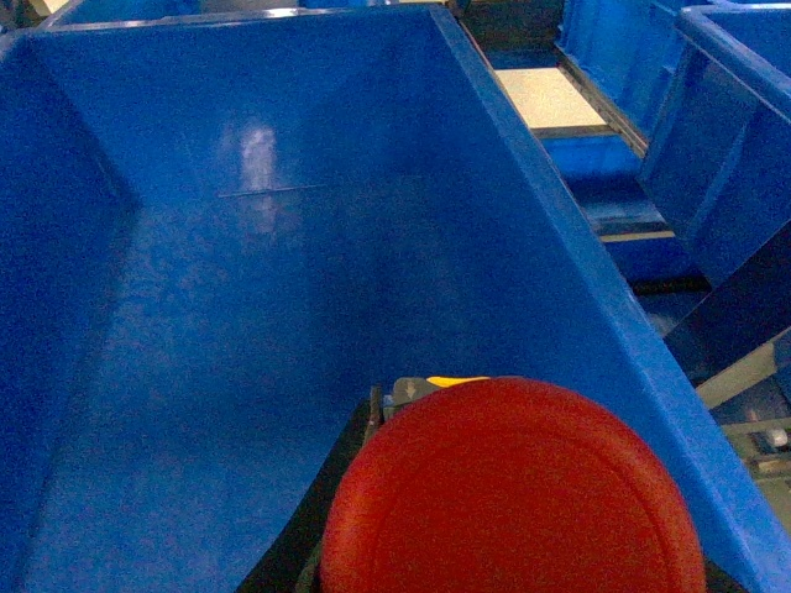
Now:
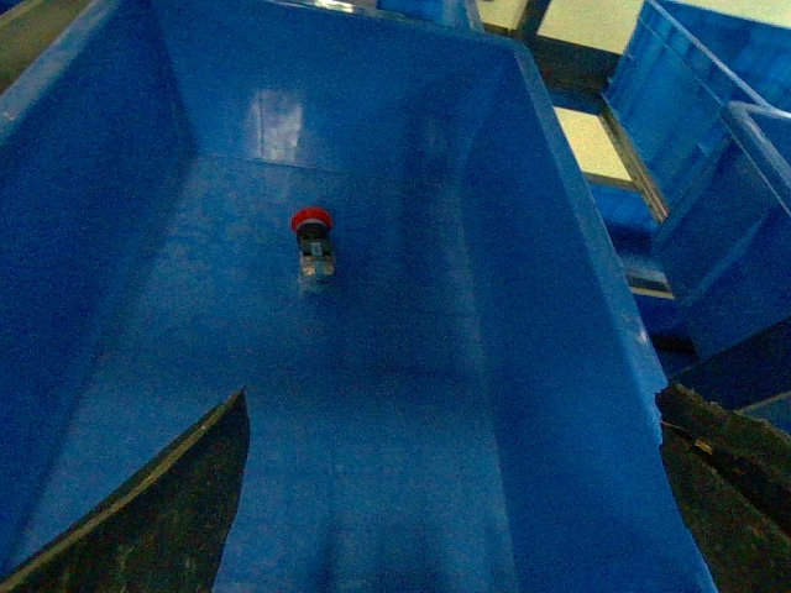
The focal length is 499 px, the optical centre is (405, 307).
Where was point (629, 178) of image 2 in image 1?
[604, 122]
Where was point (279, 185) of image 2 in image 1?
[230, 218]
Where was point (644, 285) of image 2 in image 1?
[642, 229]
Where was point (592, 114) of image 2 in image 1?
[551, 67]
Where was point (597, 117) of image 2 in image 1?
[557, 69]
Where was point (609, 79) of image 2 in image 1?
[560, 26]
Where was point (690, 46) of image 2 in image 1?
out of view
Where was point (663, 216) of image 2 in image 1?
[645, 152]
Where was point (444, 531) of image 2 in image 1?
hidden
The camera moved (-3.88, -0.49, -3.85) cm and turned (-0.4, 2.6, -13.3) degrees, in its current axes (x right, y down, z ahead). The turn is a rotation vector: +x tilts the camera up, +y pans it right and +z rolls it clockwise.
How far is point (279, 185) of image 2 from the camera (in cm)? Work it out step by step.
Match in image 1: (230, 218)
Lens distortion: small
With the camera's turn undone = (230, 218) rotated by (0.4, -2.6, 13.3) degrees = (230, 172)
Shift in x = 230 - 279 = -49 px
Pixels from centre = 230 - 405 = -175 px
Depth = (focal length * move right - pixels from centre * move ahead) / shift = (499 * (-3.88) - (-175) * (-3.85)) / (-49) = (-1936.12 - 673.75) / (-49) = -2609.87 / (-49) = 53.3 cm
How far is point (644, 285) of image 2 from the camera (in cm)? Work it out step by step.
Match in image 1: (642, 229)
Lens distortion: small
With the camera's turn undone = (642, 229) rotated by (0.4, -2.6, 13.3) degrees = (627, 280)
Shift in x = 627 - 644 = -17 px
Pixels from centre = 627 - 405 = 222 px
Depth = (focal length * move right - pixels from centre * move ahead) / shift = (499 * (-3.88) - 222 * (-3.85)) / (-17) = (-1936.12 - (-854.7)) / (-17) = -1081.42 / (-17) = 63.6 cm
